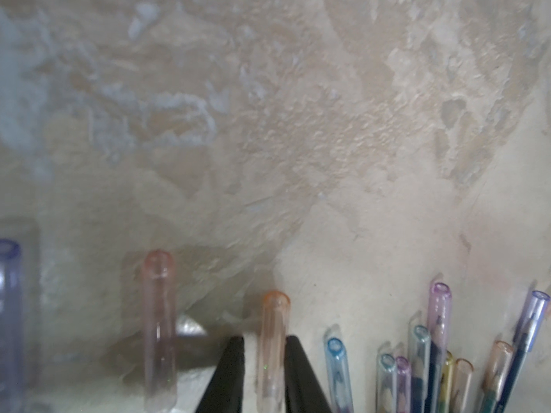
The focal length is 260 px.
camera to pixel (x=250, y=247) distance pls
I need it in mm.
87 millimeters.
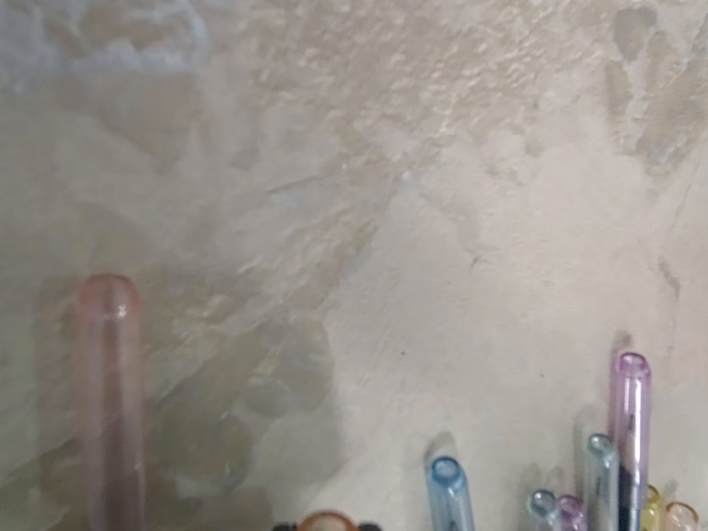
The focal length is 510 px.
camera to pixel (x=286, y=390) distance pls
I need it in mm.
97 millimeters.
